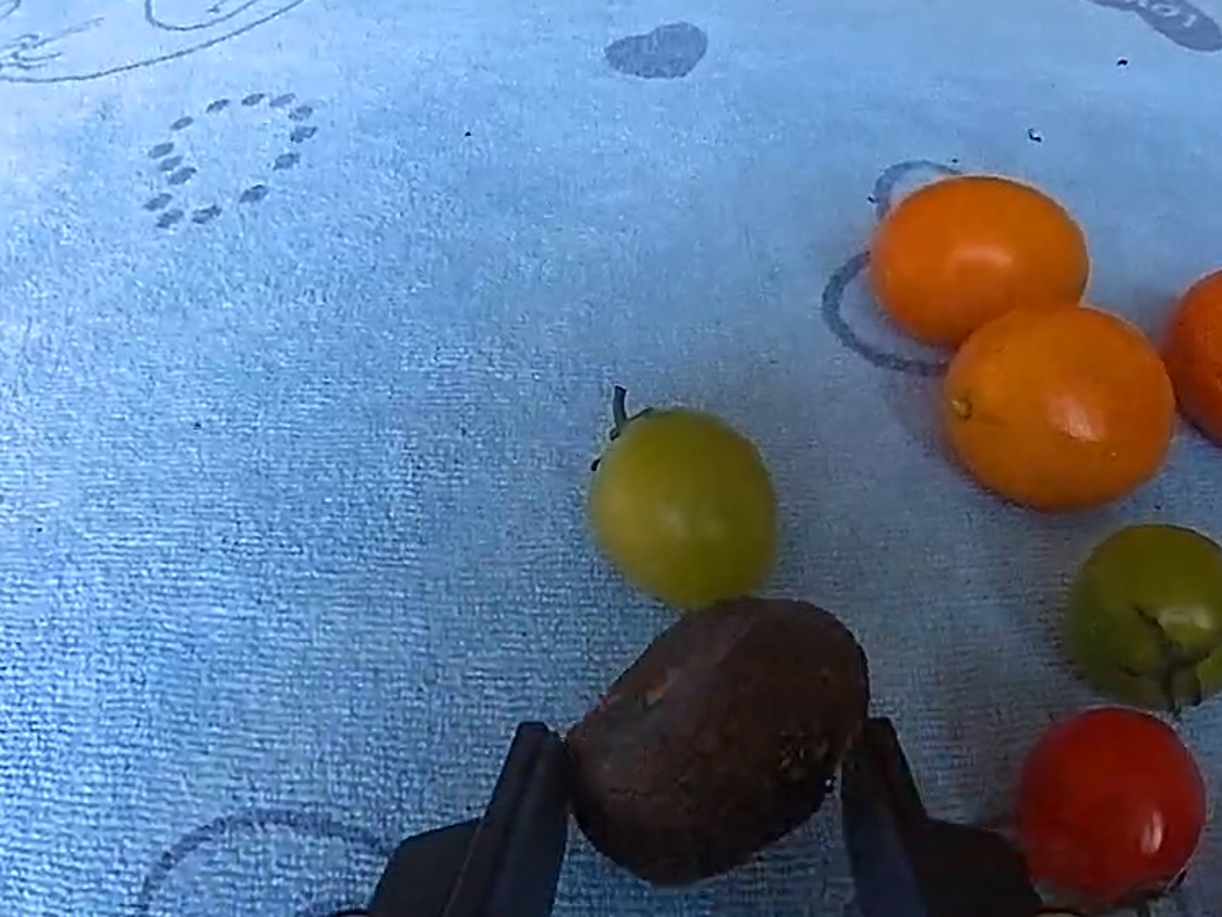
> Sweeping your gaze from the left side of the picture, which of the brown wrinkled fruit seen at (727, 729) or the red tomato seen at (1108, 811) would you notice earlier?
The brown wrinkled fruit.
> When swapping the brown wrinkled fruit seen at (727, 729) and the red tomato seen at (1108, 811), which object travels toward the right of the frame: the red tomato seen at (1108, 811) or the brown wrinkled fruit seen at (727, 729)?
The brown wrinkled fruit.
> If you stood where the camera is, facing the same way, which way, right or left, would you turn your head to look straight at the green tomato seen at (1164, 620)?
Right.
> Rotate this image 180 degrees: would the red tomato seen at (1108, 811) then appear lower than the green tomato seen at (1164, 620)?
No.
